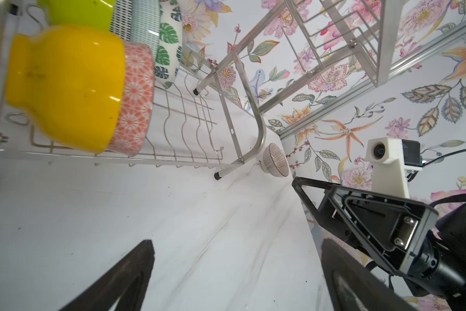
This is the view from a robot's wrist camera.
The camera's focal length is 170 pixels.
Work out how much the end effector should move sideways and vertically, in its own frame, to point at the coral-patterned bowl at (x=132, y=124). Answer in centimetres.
9.3 cm to the left; 3.7 cm up

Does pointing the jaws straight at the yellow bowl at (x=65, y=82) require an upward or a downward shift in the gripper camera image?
up

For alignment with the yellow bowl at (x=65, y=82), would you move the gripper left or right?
left

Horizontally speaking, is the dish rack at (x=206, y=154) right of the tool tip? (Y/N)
N

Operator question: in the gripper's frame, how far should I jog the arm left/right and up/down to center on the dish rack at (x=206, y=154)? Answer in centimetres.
6.9 cm to the left; 10.2 cm down

